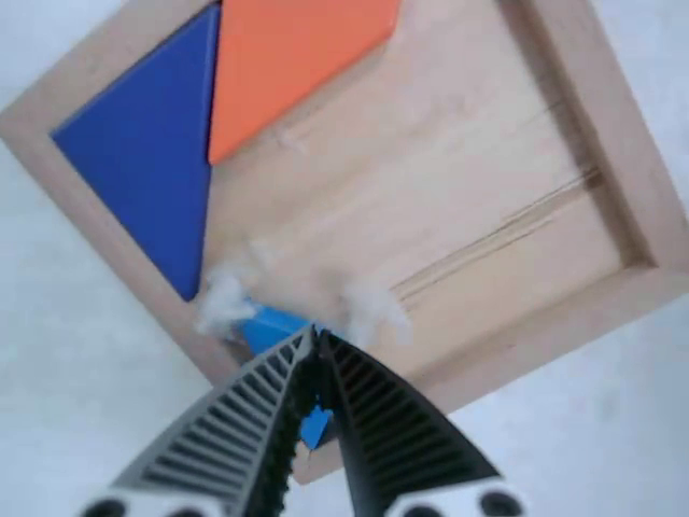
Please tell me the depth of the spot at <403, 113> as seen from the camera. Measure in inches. about 4.2 in
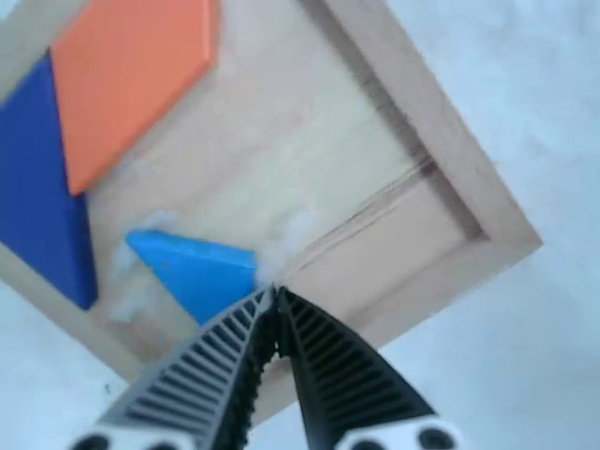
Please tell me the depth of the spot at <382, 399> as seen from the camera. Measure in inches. about 3.4 in
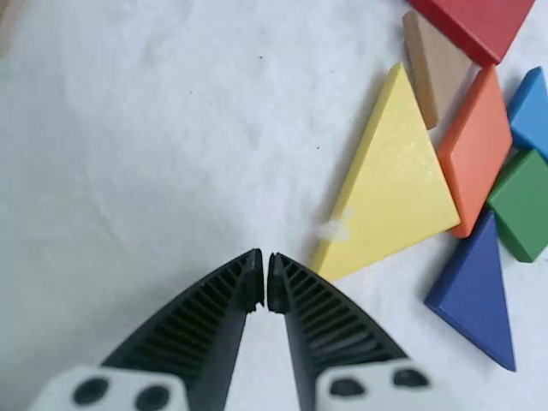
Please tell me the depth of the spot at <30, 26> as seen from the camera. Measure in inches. about 5.1 in
